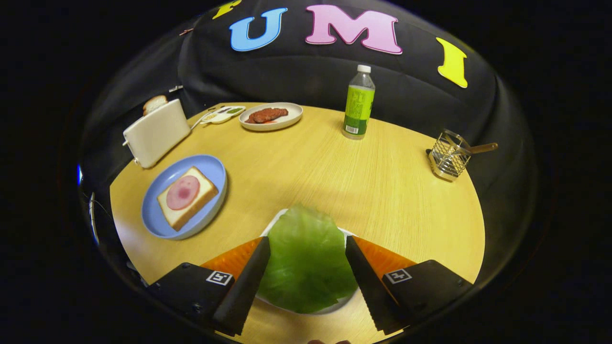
What's the 3D distance the small palette-like tray seen at [222, 114] to the green bottle seen at [358, 104]? Give it in cm. Round it. Tell me briefly.
Estimated: 50 centimeters.

What's the 3D distance the spot at [419, 248] to the round wooden table seen at [334, 172]? Give it in cm. Round it. Tell me briefly.
Estimated: 22 centimeters.

What's the 3D distance the spot at [363, 222] to the spot at [206, 237]? Give it in cm. Round it. Tell me briefly.
Estimated: 24 centimeters.

What's the 3D distance the spot at [363, 233] to the spot at [333, 91]? Give it in cm. Round it. Tell me briefly.
Estimated: 58 centimeters.

